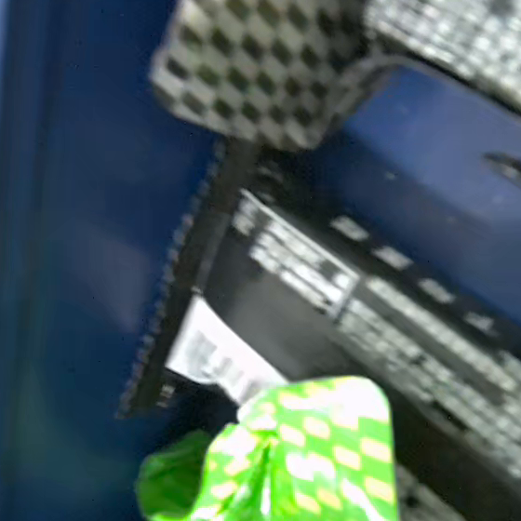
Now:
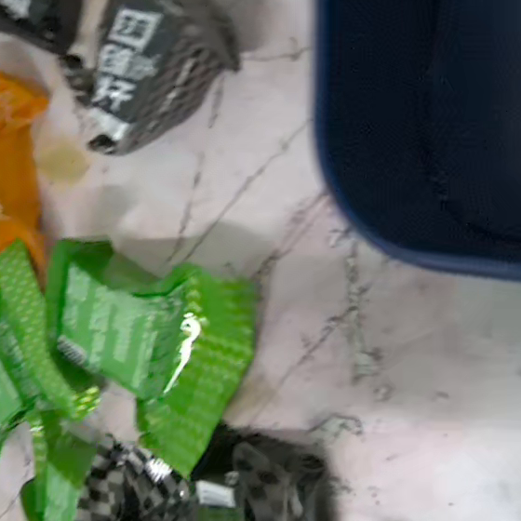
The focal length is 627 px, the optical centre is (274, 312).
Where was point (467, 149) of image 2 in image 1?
out of view
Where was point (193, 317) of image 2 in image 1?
out of view
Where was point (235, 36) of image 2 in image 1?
hidden
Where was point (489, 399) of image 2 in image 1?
out of view
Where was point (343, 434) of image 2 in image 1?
out of view
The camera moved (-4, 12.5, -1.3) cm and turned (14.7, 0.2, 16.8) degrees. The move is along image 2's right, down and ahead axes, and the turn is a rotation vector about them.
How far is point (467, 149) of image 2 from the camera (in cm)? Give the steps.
In image 1: out of view, so can't triangulate
Estimated depth ≈ 14.3 cm
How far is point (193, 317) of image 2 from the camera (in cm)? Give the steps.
In image 1: out of view, so can't triangulate
Estimated depth ≈ 18.5 cm
